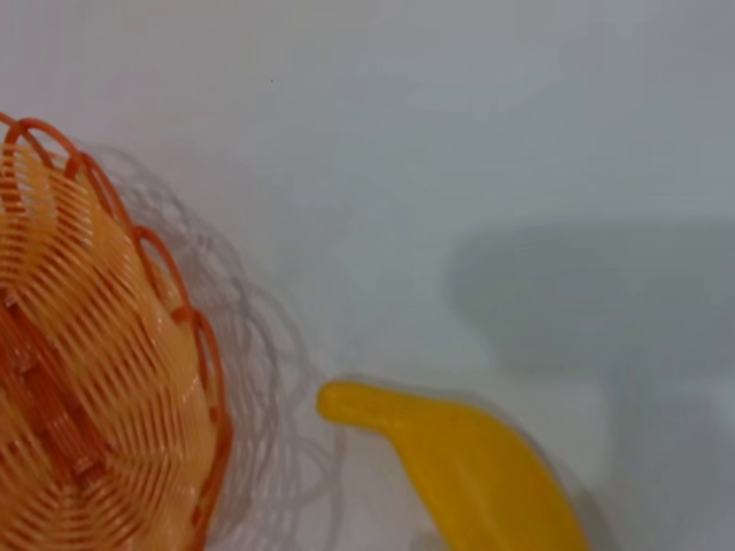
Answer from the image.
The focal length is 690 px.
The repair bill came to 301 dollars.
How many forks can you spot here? None
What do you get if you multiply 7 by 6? 42
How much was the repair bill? 301 dollars
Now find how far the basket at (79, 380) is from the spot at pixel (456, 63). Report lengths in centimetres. 17.5 centimeters
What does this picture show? It shows part of an orange woven basket and a yellow banana-shaped object on a pale surface.
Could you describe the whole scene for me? An orange woven basket with a looped rim is partly in view on the left, and a smooth yellow object that looks like a banana is at the bottom. They are on a plain, pale surface. The basket casts a lacy shadow, and a broad, soft shadow falls on the right side.
